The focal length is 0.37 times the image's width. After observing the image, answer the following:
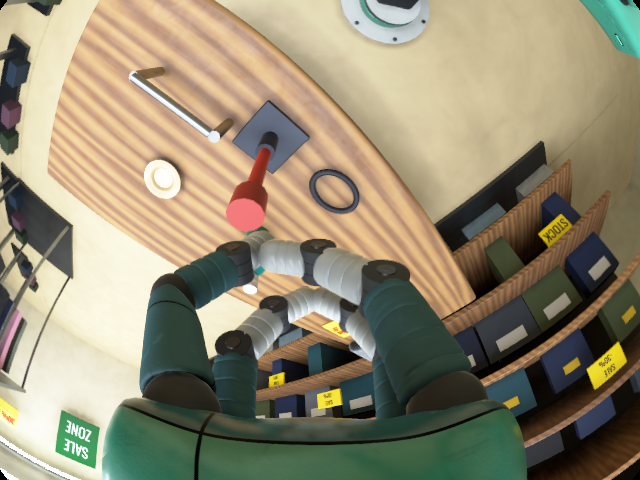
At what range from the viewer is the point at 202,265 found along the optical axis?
8.5 centimetres

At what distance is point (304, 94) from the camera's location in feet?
1.347

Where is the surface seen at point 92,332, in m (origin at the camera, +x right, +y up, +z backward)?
(-4.654, -1.892, -2.991)

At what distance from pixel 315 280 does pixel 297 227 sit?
0.541 metres

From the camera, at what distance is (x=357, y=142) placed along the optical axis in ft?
1.603

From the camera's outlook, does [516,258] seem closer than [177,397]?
No

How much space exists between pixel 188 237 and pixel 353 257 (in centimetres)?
66.5

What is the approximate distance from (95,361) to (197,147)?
6806 millimetres

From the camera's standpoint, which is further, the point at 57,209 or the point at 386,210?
the point at 57,209

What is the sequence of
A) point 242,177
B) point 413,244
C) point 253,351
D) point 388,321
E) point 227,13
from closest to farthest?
point 388,321, point 253,351, point 227,13, point 242,177, point 413,244

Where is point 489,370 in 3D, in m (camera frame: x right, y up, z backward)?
(1.477, -1.137, -1.477)

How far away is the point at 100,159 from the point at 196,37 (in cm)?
40.9

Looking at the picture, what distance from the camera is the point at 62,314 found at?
2600mm

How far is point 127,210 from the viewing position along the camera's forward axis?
533 mm

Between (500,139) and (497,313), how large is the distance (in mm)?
1269

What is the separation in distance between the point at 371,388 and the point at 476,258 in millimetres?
1355

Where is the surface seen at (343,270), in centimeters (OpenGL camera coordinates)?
(0.9, -1.1, -8.7)

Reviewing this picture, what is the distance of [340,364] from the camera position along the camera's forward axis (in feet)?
7.213

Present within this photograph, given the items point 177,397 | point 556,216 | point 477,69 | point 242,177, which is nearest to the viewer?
point 177,397

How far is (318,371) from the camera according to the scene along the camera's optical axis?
1.990 meters

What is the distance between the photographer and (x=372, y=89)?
3.627ft

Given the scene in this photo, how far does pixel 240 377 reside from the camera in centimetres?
7.8
